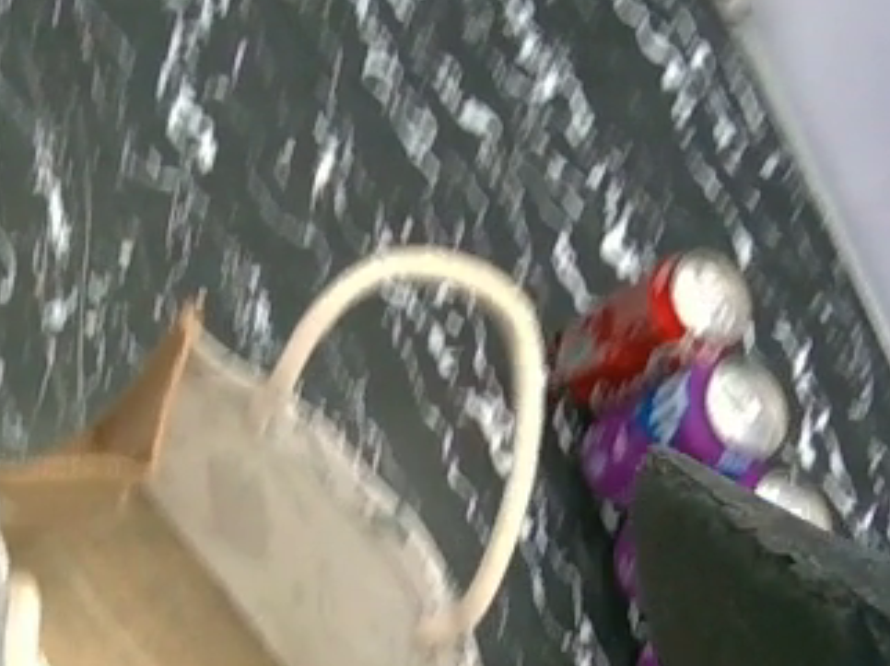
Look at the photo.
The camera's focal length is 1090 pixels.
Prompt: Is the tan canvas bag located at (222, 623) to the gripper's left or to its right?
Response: left

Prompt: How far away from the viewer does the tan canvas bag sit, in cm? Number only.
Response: 53.8

